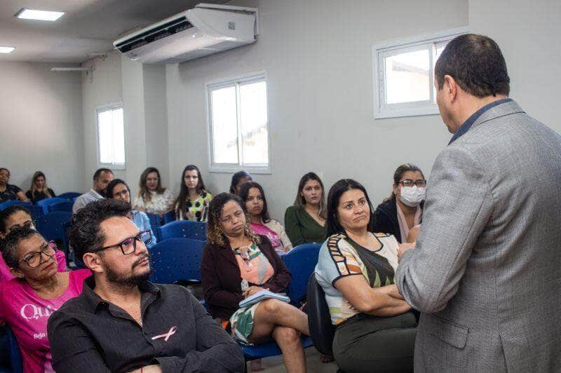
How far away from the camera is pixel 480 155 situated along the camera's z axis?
3.99 feet

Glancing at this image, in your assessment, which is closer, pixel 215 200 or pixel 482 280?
pixel 482 280

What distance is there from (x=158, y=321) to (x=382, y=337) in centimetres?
92

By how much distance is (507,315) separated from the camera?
125 centimetres

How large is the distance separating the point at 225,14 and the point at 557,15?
347 cm

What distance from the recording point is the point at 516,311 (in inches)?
49.2

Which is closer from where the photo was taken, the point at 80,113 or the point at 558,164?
the point at 558,164

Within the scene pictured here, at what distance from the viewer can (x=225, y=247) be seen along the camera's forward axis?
3201mm

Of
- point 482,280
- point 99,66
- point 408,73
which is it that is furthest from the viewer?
point 99,66

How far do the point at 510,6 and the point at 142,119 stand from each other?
5.70 m

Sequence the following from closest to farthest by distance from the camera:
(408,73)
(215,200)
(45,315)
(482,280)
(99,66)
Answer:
(482,280) < (45,315) < (215,200) < (408,73) < (99,66)

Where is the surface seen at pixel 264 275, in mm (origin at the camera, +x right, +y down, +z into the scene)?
(-93, 528, 3223)

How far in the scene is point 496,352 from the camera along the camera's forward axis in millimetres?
1248

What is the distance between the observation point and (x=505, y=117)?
127 cm

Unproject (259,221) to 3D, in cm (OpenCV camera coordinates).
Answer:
(-18, 30, 466)

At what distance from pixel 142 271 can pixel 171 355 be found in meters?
0.30

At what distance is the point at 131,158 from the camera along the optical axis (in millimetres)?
8305

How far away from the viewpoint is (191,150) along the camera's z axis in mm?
7309

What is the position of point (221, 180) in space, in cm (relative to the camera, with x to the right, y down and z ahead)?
(-73, -7, 671)

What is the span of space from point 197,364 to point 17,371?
1.01 m

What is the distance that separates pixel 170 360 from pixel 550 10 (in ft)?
8.35

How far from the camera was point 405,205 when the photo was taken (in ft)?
12.3

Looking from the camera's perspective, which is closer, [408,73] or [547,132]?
[547,132]
